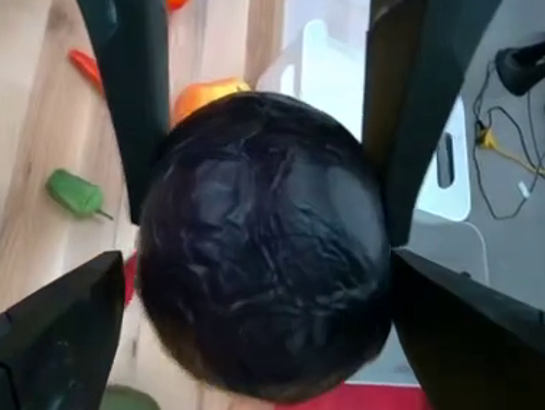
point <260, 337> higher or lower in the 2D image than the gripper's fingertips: lower
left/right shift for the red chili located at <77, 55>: 0.11 meters to the left
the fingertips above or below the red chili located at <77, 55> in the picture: below
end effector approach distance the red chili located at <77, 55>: 0.27 meters
